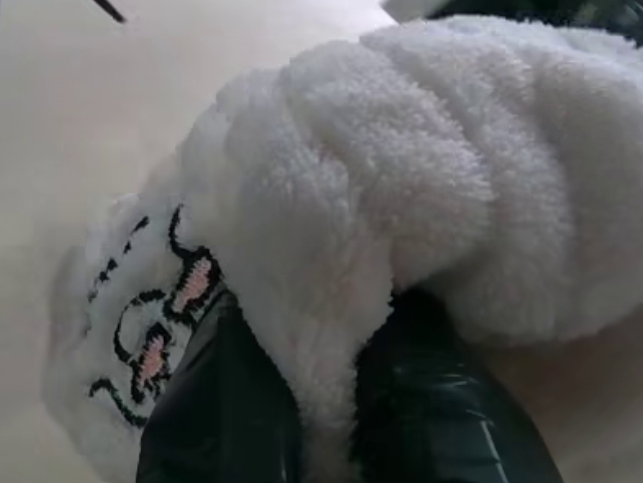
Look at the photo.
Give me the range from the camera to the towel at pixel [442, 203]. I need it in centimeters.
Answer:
6.7 centimeters
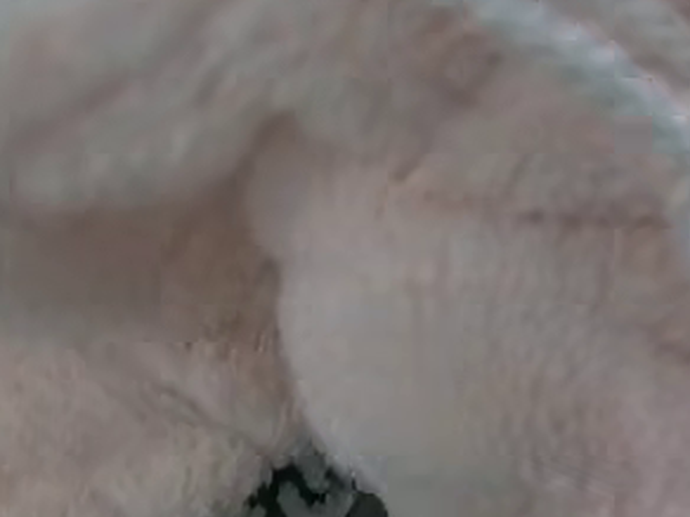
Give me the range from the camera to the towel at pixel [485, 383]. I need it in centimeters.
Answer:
5.7 centimeters
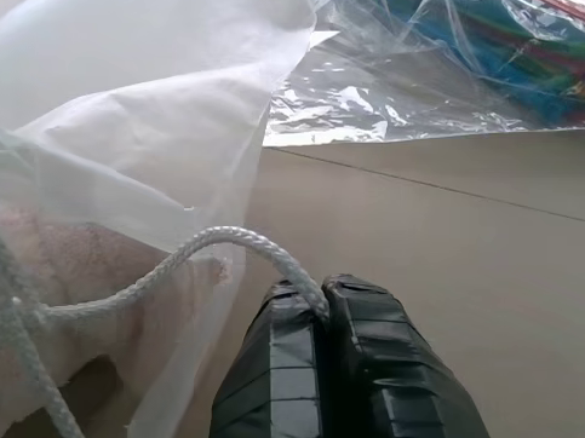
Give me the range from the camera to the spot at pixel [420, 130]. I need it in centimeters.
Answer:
22.6 centimeters
